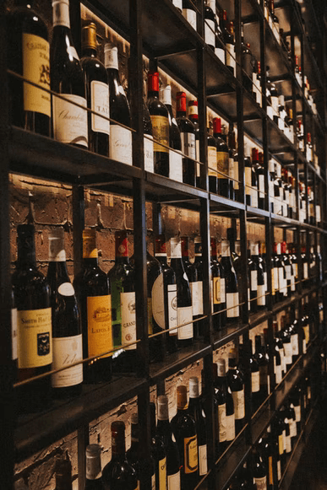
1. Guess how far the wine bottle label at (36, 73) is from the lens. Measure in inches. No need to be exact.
41 inches.
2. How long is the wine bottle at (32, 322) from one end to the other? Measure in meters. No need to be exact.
0.30 meters.
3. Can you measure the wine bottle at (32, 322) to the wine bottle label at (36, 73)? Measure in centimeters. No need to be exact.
39 centimeters.
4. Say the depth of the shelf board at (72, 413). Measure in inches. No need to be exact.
41 inches.
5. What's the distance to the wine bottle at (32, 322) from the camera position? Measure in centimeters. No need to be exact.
104 centimeters.
